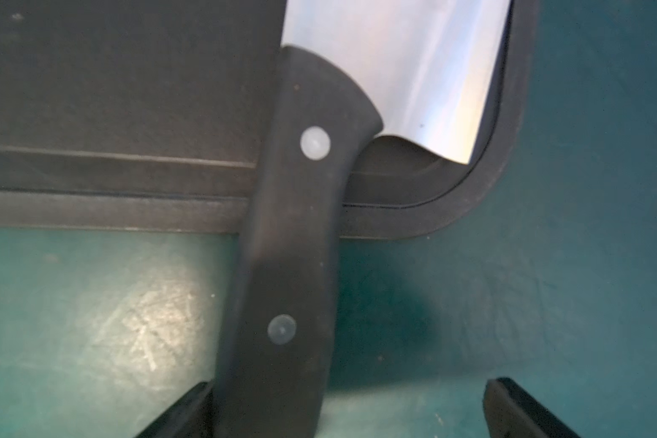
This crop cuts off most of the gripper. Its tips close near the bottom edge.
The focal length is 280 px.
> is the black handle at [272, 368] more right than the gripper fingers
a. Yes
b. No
b.
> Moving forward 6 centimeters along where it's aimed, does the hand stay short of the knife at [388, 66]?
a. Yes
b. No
b.
